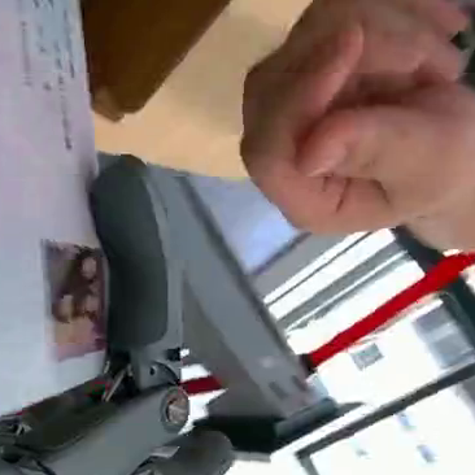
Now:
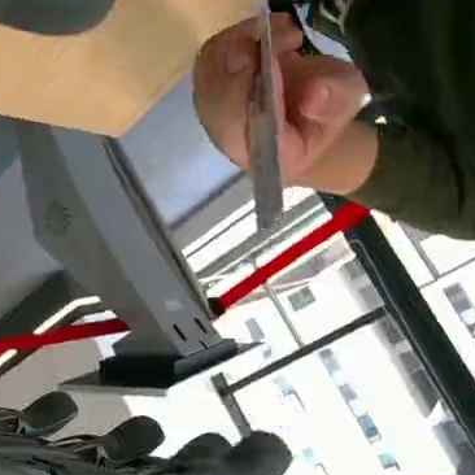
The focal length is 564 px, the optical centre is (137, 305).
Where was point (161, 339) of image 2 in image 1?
[259, 399]
